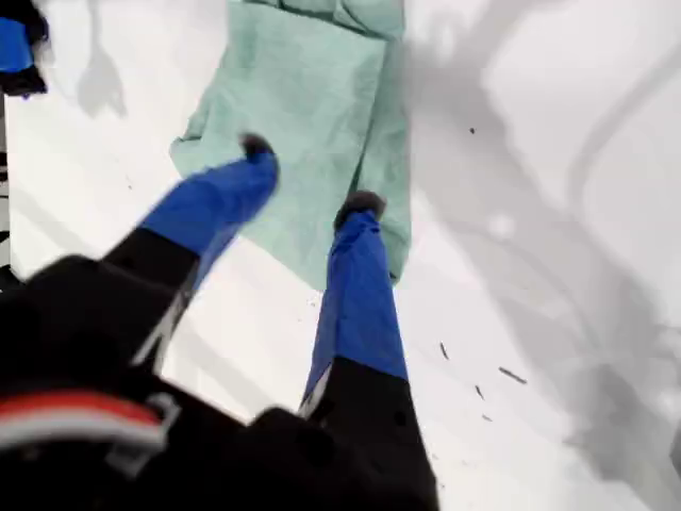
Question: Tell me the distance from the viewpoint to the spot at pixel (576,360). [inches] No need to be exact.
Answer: 11 inches.

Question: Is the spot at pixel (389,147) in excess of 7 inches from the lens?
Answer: Yes.

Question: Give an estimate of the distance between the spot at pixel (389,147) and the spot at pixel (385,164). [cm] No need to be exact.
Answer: 1 centimetre.

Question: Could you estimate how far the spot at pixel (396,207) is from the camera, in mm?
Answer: 288 millimetres.

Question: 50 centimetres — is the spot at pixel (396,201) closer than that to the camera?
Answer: Yes.

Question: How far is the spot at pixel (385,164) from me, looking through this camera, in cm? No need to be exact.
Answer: 28 centimetres.

